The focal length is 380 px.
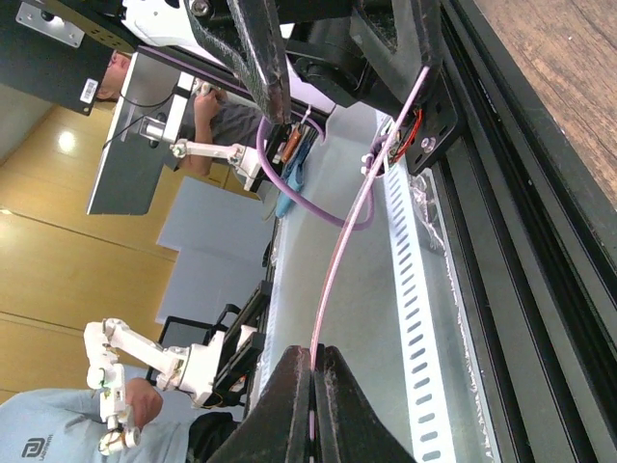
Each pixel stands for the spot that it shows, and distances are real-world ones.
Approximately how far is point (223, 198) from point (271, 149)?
7.979 ft

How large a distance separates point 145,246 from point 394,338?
3.40 meters

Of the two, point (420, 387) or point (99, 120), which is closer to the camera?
point (420, 387)

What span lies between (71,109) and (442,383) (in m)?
0.88

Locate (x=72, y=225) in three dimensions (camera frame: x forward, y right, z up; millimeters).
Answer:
(3237, -2030, 54)

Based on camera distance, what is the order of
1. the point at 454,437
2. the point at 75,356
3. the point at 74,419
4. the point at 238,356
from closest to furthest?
the point at 454,437 → the point at 238,356 → the point at 74,419 → the point at 75,356

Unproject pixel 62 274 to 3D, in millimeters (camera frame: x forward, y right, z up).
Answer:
(3089, -2027, -356)

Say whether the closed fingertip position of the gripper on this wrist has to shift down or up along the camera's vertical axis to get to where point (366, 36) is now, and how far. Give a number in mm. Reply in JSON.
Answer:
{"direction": "up", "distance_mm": 101}

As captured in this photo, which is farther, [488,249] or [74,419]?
[74,419]

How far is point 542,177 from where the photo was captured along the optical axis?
0.759 ft

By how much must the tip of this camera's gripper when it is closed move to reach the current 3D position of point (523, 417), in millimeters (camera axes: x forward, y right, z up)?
(93, 108, -60)

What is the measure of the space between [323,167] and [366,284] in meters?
0.34

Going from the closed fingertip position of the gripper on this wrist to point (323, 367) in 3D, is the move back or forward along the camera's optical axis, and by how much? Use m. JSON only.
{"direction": "back", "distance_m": 0.017}

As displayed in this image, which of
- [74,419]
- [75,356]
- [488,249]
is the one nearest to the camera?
[488,249]

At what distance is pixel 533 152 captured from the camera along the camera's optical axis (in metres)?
0.24

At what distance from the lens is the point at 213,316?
3.27 meters

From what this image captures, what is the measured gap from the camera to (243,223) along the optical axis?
11.971 feet

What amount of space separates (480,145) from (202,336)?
255.6 cm

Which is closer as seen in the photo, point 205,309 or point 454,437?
point 454,437

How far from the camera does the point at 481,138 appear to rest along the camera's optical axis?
29.2cm

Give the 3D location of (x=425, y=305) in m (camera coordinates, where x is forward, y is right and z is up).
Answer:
(0.288, 0.091, -0.057)

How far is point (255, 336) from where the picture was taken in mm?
664

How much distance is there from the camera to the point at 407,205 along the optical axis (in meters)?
0.36

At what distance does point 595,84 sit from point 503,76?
3.57 inches

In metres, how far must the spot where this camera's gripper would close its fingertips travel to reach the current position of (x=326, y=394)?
0.03

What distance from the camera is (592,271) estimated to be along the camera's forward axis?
18.7 centimetres

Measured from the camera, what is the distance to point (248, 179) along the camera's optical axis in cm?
143.2
